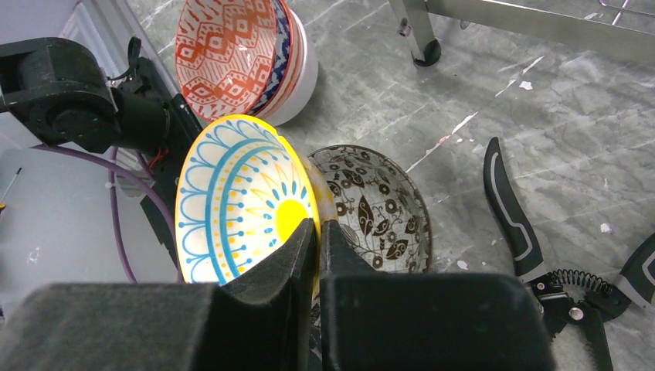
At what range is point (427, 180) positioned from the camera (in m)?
0.273

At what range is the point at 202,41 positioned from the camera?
0.977 feet

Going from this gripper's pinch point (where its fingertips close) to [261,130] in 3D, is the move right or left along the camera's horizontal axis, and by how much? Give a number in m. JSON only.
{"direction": "left", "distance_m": 0.031}

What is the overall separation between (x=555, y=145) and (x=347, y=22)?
206mm

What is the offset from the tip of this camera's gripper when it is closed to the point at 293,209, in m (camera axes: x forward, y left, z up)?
(0.063, 0.019, 0.003)

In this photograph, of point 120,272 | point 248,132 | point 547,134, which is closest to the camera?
point 248,132

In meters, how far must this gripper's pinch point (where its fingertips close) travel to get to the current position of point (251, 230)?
0.085

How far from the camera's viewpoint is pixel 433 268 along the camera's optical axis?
26.6 centimetres

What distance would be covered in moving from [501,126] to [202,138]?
0.694 feet

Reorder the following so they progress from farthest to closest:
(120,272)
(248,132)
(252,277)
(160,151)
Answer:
(120,272) > (160,151) > (248,132) > (252,277)

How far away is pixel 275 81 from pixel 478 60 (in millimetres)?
159

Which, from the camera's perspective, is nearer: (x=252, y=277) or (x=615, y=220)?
(x=252, y=277)

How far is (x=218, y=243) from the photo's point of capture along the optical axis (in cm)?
21.5

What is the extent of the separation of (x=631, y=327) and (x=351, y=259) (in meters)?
0.229

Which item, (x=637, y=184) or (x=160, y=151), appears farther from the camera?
(x=160, y=151)

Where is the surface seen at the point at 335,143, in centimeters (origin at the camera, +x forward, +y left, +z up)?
(31.2, -0.2, 3.8)

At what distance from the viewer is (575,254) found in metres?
0.227

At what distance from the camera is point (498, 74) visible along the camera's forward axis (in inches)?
10.05

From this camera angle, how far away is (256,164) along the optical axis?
0.205m

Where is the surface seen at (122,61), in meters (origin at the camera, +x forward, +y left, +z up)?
(0.459, 0.292, 0.169)

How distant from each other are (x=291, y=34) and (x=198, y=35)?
0.101 meters

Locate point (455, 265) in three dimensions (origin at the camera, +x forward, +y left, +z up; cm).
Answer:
(25.9, -9.5, -6.3)

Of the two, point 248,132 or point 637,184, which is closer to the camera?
point 248,132

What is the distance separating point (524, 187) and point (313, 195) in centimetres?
17.6

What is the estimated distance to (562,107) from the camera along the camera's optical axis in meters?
0.236

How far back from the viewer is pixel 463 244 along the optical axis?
258 millimetres

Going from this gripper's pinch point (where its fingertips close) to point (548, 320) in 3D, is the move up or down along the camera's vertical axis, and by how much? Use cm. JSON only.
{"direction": "down", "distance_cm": 7.3}
